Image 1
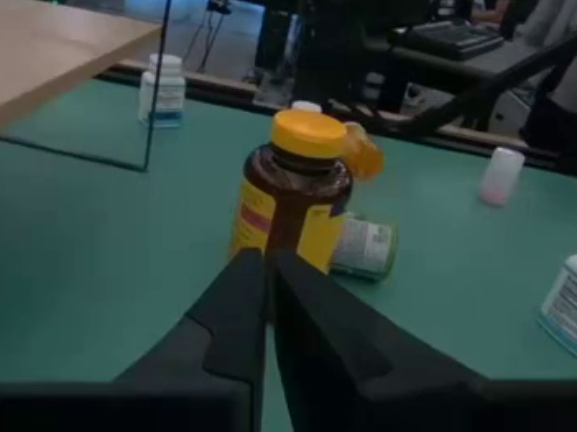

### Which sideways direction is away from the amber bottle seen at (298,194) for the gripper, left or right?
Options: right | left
left

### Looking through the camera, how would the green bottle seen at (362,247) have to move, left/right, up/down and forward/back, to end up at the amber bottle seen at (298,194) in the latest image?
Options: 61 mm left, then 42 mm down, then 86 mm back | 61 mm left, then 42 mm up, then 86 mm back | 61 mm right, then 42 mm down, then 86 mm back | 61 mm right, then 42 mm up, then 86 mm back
61 mm left, then 42 mm up, then 86 mm back

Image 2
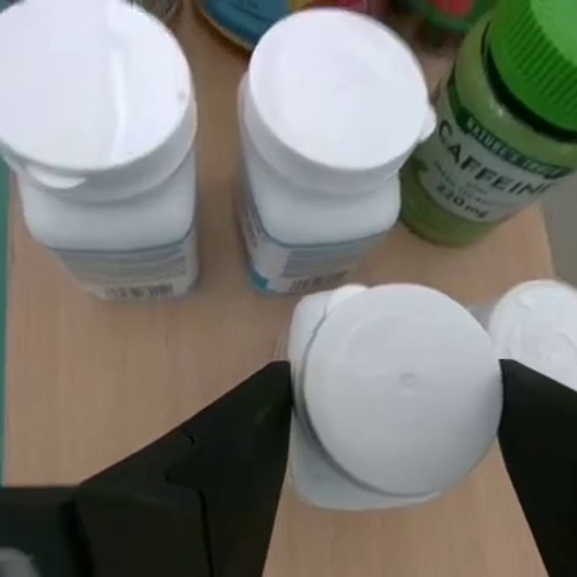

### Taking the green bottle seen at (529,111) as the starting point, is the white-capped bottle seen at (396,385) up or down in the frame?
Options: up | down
down

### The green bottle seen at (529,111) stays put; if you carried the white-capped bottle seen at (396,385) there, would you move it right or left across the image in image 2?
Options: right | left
right

